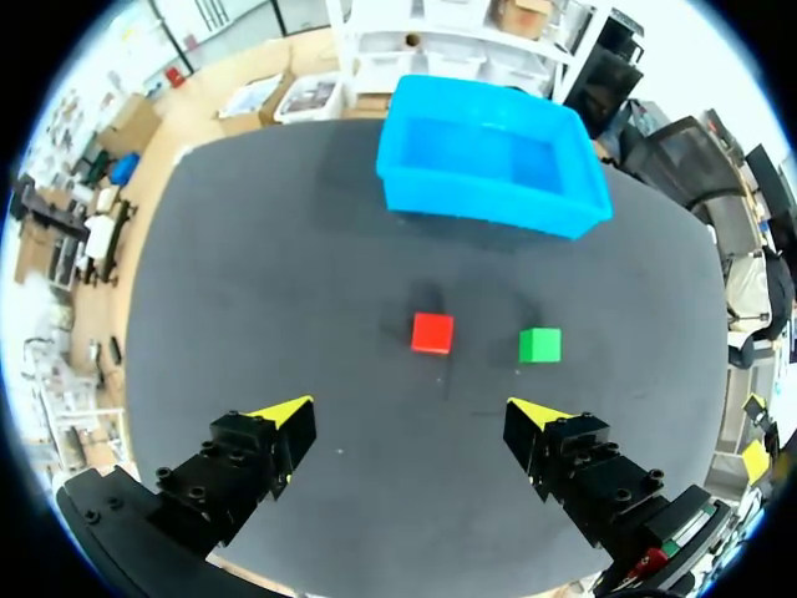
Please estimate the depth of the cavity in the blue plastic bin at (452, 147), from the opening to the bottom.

roughly 70 millimetres

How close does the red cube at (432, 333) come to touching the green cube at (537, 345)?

roughly 70 millimetres

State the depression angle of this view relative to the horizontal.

roughly 79°

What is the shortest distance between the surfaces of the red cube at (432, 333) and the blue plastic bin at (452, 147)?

roughly 100 millimetres

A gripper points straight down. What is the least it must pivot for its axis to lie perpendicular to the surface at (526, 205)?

roughly 83°

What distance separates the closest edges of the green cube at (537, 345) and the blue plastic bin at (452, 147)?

roughly 102 millimetres

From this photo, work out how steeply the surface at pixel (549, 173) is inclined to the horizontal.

roughly 4°

